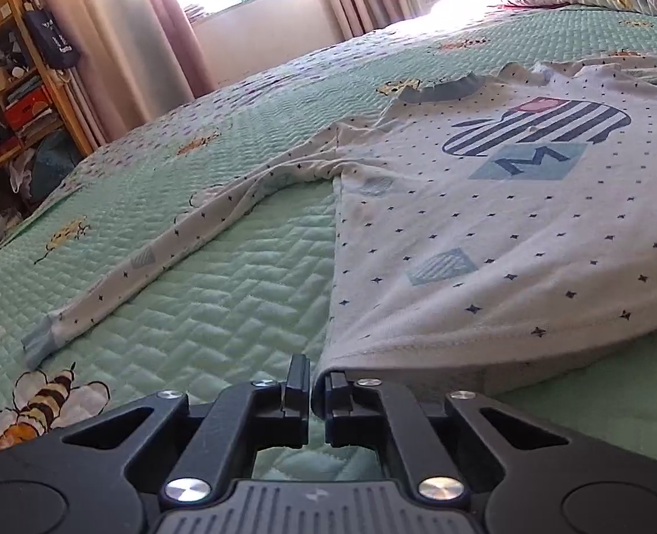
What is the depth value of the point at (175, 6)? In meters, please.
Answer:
Roughly 1.977 m from the viewpoint.
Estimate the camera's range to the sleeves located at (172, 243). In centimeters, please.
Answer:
36.5 cm or so.
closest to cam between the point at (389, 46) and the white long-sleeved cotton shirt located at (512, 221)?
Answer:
Closer: the white long-sleeved cotton shirt located at (512, 221)
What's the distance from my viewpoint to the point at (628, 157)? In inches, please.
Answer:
Maybe 8.9 in.
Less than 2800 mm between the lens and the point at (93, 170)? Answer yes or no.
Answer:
Yes.
